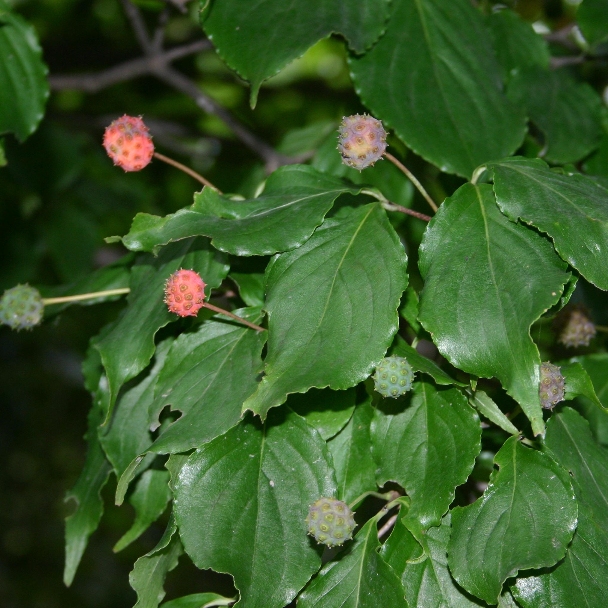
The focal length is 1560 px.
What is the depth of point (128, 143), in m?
0.554
